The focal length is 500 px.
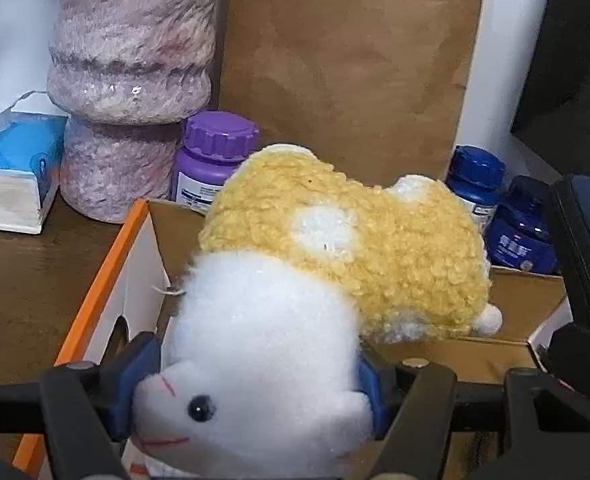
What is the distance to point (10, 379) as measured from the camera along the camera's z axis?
0.24 meters

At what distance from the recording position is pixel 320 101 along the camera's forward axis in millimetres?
376

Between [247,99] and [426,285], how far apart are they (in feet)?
0.94

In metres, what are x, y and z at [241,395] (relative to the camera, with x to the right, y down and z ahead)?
(-0.012, 0.036, 0.110)

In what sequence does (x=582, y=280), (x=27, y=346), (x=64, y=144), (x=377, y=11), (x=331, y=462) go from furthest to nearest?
(x=64, y=144) > (x=377, y=11) > (x=27, y=346) > (x=582, y=280) > (x=331, y=462)

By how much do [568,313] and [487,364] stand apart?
74 millimetres

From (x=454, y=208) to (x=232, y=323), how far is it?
0.09 metres

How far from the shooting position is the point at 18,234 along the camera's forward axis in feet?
1.14

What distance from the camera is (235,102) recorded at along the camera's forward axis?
39.6 centimetres

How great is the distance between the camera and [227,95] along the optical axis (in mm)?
396

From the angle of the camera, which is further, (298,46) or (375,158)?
(375,158)

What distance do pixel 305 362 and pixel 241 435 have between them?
0.02 m

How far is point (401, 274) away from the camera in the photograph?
145 millimetres

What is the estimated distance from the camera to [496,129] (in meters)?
0.47

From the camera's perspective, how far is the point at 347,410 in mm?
111

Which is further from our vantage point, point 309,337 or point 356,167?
point 356,167

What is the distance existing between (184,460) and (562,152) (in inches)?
15.00

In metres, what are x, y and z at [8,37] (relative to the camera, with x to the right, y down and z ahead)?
(-0.283, -0.201, 0.411)

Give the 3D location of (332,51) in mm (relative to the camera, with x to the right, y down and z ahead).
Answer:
(30, -141, 359)

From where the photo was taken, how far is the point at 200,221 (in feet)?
1.01

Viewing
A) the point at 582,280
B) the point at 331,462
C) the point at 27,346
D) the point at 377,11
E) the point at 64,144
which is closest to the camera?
the point at 331,462

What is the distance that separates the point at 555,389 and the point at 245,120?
312mm

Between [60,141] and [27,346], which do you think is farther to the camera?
[60,141]
